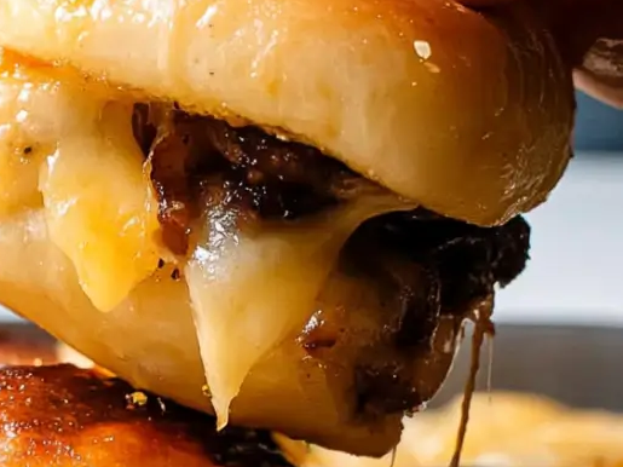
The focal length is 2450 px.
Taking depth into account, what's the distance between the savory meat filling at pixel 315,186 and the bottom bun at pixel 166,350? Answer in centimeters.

Around 2.5 centimetres

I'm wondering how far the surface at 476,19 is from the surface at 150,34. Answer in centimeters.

Around 3.1 centimetres

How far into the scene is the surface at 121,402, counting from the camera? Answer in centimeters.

Around 25.9 centimetres

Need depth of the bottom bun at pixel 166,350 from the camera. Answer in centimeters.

Around 24.9 centimetres

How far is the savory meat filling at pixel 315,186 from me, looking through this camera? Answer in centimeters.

Around 23.4 centimetres

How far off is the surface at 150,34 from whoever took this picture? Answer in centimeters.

Around 22.9 centimetres

